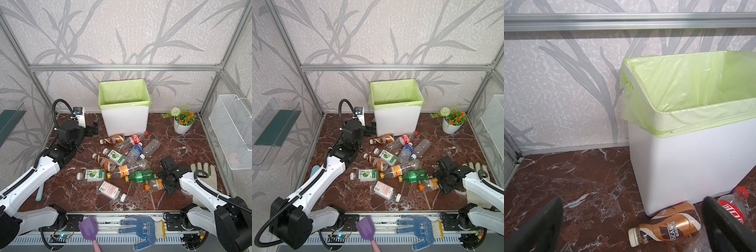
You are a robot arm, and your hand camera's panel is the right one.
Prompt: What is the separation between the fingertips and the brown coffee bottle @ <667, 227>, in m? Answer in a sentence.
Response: It measures 0.278 metres.

